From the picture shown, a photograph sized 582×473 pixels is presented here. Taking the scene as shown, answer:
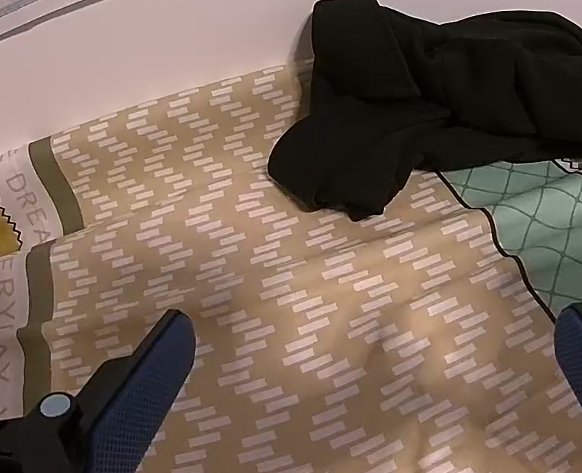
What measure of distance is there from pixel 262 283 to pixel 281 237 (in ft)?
0.12

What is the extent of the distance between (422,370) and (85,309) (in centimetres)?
20.3

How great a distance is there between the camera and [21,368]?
0.24 m

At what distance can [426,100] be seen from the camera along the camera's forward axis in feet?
0.88

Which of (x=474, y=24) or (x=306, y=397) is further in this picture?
(x=474, y=24)

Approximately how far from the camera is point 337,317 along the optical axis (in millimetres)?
233

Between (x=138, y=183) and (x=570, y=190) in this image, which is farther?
(x=138, y=183)

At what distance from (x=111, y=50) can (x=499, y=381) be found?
0.34 meters

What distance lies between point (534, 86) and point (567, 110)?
30 millimetres

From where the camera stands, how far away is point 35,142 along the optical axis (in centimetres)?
33.7

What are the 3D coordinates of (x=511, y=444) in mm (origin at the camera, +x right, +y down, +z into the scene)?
(93, 97, 168)

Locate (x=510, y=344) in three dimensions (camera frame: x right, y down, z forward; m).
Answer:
(0.107, 0.057, 0.201)

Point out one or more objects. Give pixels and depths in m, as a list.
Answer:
- crumpled black garment [465, 99]: 0.255 m

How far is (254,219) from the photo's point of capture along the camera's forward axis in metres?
0.29

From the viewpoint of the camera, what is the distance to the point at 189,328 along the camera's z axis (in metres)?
0.11

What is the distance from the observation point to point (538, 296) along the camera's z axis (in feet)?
0.70

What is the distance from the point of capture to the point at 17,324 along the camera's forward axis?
0.866ft

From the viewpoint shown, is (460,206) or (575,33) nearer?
(460,206)
